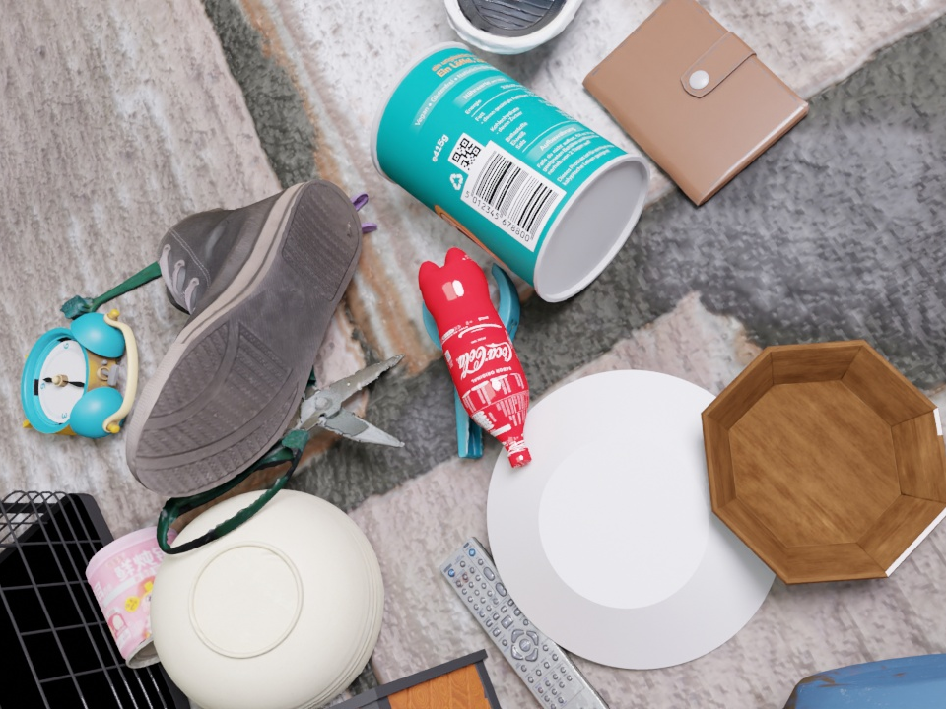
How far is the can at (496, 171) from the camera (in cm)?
55.8
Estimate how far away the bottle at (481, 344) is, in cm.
54.8
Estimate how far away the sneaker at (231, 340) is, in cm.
59.4
